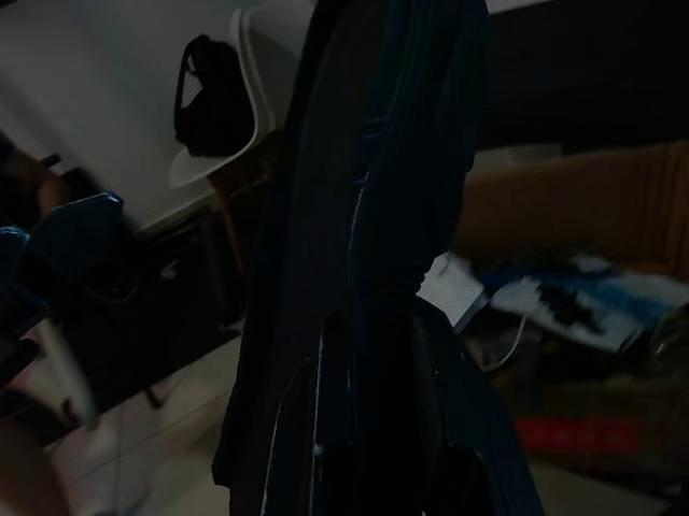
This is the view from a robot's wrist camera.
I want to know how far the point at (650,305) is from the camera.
roughly 16.3in
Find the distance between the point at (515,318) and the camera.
roughly 18.6in
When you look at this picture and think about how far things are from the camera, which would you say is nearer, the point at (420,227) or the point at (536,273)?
the point at (420,227)
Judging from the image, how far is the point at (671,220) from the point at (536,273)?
roughly 6.5in
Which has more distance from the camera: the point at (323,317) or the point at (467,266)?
the point at (467,266)
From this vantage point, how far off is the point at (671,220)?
roughly 20.0in
